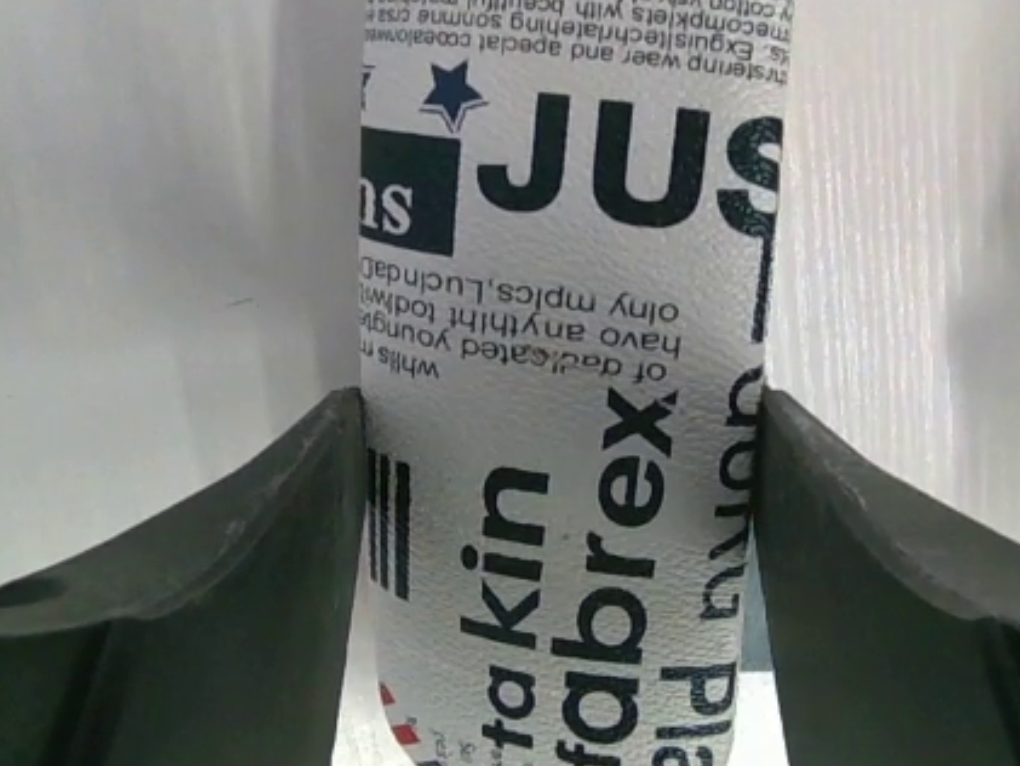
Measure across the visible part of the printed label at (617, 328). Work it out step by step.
Real span ≈ 5.7 cm
Endpoints: (362, 308), (761, 340)
Apparent span = √((761 - 362)² + (340 - 308)²) = 400 px
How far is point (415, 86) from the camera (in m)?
0.128
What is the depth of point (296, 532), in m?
0.106
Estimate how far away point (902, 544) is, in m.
0.089
